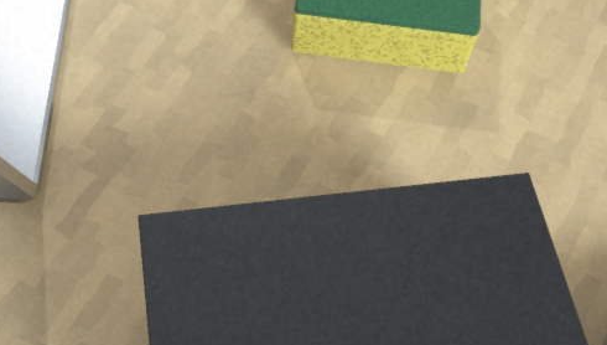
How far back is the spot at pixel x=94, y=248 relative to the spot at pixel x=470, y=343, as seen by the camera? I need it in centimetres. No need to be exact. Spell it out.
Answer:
Eleven centimetres
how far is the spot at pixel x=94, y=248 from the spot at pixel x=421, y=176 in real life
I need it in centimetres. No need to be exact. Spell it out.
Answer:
Eighteen centimetres
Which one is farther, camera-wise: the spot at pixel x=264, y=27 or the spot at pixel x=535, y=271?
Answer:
The spot at pixel x=264, y=27
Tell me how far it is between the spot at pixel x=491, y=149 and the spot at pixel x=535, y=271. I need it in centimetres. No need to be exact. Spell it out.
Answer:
Fifteen centimetres
